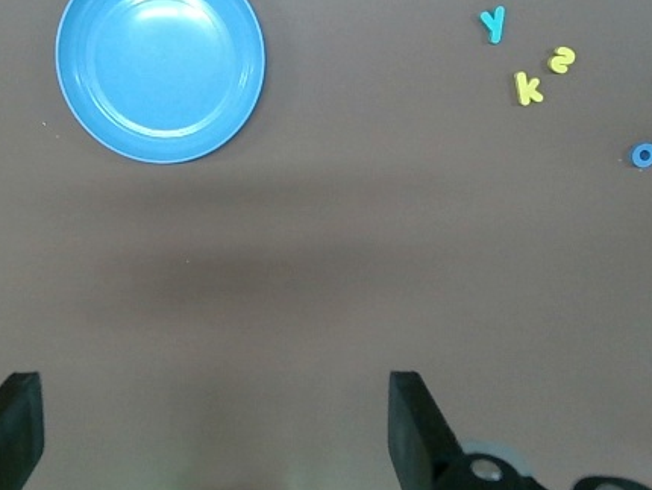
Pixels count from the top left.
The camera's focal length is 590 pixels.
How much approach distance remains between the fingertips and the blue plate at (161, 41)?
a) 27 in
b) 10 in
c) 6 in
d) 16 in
d) 16 in
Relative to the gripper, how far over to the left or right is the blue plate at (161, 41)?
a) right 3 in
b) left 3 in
b) left 3 in
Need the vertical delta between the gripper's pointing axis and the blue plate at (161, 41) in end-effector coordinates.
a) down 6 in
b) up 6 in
b) up 6 in
